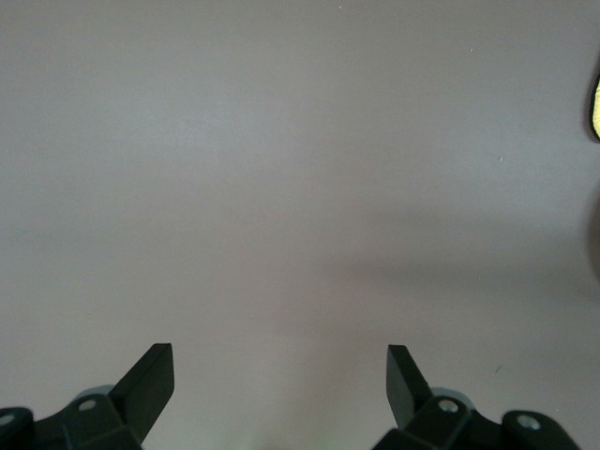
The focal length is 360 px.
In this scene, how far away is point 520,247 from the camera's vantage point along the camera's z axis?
621 millimetres

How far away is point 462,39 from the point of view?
57.1cm

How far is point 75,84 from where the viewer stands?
1.990 feet

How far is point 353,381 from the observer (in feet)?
2.214

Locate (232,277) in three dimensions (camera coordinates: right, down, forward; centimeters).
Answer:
(-12.7, 8.7, 65.1)

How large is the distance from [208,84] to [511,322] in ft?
2.192

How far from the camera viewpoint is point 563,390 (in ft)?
2.170

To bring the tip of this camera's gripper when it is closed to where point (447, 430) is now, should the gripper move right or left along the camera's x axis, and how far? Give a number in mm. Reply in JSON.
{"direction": "right", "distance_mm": 49}

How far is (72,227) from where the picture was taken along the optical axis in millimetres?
648

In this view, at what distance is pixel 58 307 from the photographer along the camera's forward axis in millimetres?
675

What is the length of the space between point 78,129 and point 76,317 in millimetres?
343

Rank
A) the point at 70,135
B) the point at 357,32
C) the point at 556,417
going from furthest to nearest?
1. the point at 556,417
2. the point at 70,135
3. the point at 357,32

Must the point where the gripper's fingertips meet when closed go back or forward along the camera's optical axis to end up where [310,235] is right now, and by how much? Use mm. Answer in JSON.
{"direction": "forward", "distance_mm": 467}

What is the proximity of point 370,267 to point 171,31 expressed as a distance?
515 mm

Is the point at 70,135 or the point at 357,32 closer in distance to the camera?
the point at 357,32

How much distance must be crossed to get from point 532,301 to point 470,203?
21.1 centimetres

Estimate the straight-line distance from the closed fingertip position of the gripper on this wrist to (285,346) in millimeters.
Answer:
527

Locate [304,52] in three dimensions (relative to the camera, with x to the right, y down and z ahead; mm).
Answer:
(2, -286, 583)

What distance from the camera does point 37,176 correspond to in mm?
635

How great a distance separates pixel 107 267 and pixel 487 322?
69.2 cm

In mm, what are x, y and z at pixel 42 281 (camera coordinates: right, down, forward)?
(-482, 98, 667)

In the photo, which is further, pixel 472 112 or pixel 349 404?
pixel 349 404

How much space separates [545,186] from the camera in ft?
1.979

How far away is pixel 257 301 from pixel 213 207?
185 millimetres

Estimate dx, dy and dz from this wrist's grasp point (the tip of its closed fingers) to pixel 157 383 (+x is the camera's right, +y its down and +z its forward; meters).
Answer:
(-0.045, -0.004, -0.028)

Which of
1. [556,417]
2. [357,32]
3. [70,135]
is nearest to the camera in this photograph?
[357,32]

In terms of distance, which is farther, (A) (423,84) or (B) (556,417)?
(B) (556,417)
